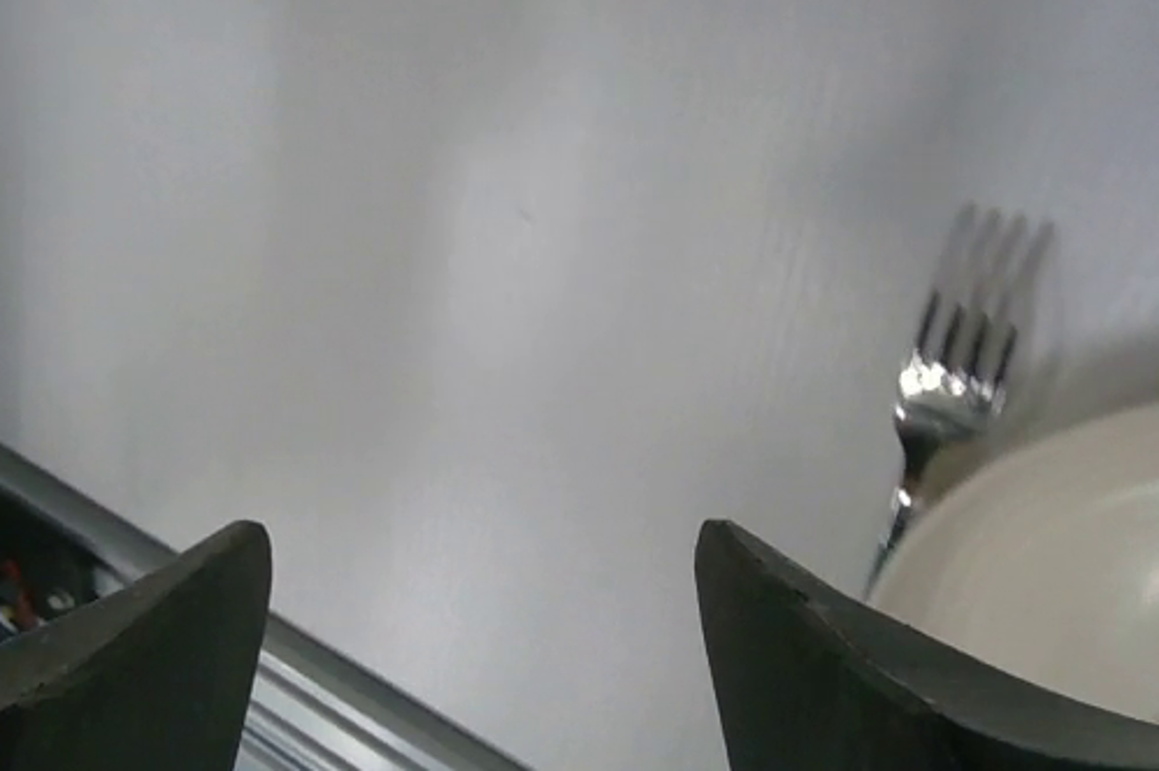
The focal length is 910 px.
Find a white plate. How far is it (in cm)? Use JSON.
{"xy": [1085, 567], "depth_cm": 25.0}
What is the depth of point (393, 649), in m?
0.416
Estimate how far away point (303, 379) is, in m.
0.379
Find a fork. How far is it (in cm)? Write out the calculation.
Position in the image: (955, 375)
Edges: (897, 392), (995, 419)
Apparent size = √((995 - 897)² + (419 - 392)²) = 102 px
Physical size ≈ 2.6 cm
Distance from the camera = focal length · physical size / apparent size = 910 · 2.6 / 102 = 23.2 cm
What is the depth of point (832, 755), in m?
0.092
